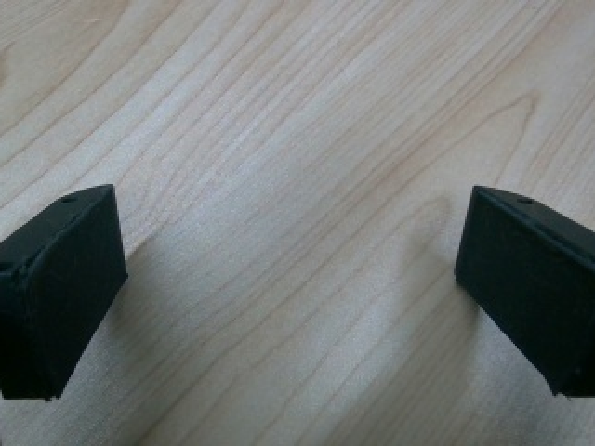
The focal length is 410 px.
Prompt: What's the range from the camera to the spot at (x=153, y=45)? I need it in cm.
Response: roughly 12.7 cm

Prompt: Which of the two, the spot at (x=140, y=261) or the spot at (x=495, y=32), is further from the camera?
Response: the spot at (x=495, y=32)

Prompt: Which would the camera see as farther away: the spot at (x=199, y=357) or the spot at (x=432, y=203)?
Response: the spot at (x=432, y=203)

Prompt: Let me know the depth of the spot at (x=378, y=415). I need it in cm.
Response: roughly 9.2 cm

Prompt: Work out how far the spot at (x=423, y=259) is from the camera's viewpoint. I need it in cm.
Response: roughly 10.8 cm

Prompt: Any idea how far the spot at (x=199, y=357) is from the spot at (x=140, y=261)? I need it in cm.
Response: roughly 2.9 cm

